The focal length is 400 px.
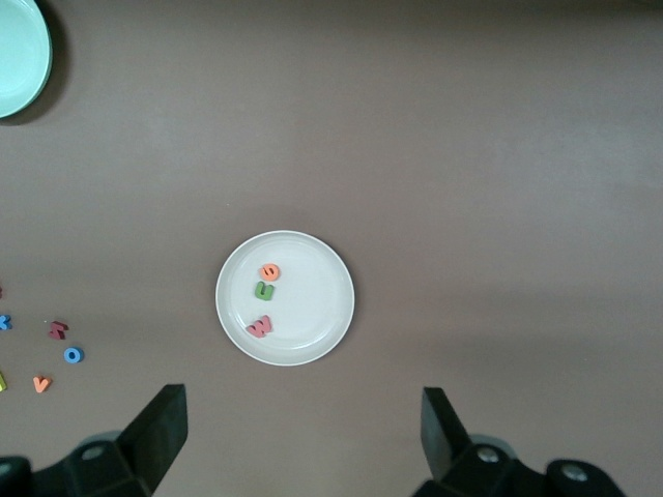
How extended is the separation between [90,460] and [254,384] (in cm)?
54.1

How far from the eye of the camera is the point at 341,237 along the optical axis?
1.912ft

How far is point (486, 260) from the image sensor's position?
1.899 feet

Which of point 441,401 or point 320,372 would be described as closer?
point 441,401

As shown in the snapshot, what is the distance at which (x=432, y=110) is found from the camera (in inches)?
21.87

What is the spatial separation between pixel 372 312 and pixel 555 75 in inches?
16.41

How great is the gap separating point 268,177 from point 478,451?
51.3 centimetres

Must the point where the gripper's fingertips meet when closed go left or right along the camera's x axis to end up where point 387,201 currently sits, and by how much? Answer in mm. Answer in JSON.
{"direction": "right", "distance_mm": 88}

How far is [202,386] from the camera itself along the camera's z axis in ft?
2.035

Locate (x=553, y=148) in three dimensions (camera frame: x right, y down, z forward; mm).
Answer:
(307, -142, 556)

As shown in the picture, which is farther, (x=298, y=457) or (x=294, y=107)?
(x=298, y=457)

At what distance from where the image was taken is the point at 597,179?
0.559 meters

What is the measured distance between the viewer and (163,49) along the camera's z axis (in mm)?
558

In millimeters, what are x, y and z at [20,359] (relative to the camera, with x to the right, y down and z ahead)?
(-495, 173, 626)

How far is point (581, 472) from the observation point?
0.094 metres

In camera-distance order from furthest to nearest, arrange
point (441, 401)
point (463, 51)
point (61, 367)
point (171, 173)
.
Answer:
1. point (61, 367)
2. point (171, 173)
3. point (463, 51)
4. point (441, 401)

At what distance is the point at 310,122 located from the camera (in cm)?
56.4

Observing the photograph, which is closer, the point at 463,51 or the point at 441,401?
the point at 441,401

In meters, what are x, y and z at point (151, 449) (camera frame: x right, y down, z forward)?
(-0.055, 0.061, 0.121)

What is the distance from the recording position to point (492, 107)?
0.552 meters

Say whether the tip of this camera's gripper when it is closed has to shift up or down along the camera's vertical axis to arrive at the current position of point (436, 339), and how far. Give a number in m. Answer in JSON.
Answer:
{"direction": "down", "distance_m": 0.073}

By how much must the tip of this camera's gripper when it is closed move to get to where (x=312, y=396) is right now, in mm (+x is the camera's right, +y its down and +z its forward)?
(-23, 165, 451)

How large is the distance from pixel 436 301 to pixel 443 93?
0.295 m

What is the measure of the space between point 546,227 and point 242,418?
53.9 cm

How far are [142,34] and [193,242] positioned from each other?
11.81 inches

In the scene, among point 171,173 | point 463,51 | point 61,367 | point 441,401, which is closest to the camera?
point 441,401

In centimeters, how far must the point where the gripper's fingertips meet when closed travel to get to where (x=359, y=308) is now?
43.4
